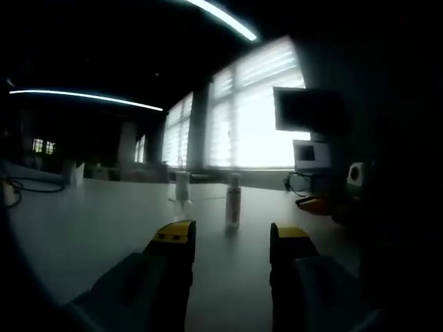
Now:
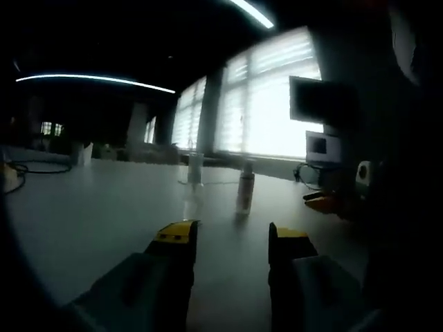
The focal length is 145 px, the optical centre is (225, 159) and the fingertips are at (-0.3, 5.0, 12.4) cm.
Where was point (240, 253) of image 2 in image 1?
[232, 263]
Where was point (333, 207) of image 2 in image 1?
[326, 211]
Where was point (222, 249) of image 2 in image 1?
[214, 260]
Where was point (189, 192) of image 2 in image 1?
[178, 209]
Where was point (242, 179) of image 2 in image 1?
[229, 193]
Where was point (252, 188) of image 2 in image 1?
[239, 202]
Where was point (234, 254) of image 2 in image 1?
[226, 265]
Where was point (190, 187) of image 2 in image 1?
[179, 204]
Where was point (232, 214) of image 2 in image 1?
[223, 227]
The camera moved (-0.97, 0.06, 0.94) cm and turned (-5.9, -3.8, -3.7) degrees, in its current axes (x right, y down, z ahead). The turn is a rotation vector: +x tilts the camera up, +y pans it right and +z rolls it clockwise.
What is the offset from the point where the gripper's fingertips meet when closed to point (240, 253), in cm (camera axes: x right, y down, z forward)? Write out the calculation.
Same point in image 1: (232, 263)
Lens distortion: too large to triangulate
Depth by eye ≈ 16.0 cm
Right of the camera ≈ 1.9 cm
Down from the camera ≈ 12.3 cm
Offset = (right, down, depth) − fingertips = (1.9, 12.3, 16.0) − (-0.3, 5.0, 12.4) = (2.2, 7.3, 3.6) cm
Between the fingers? no
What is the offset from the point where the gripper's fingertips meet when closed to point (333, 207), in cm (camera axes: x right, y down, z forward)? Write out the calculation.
Same point in image 1: (326, 211)
Lens distortion: too large to triangulate
Depth by eye ≈ 20.9 cm
Right of the camera ≈ 20.5 cm
Down from the camera ≈ 9.2 cm
Offset = (right, down, depth) − fingertips = (20.5, 9.2, 20.9) − (-0.3, 5.0, 12.4) = (20.8, 4.2, 8.5) cm
Between the fingers? no
